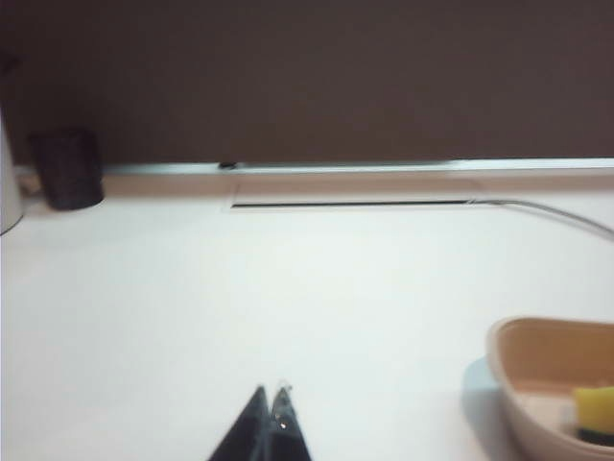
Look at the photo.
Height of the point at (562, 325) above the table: 4.7 cm.
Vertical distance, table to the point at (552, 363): 1.9 cm.
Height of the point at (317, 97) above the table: 12.5 cm.
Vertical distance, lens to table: 25.3 cm.
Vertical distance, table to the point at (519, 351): 2.7 cm.
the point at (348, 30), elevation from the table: 21.8 cm.
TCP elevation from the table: 17.5 cm.
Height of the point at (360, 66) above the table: 17.0 cm.
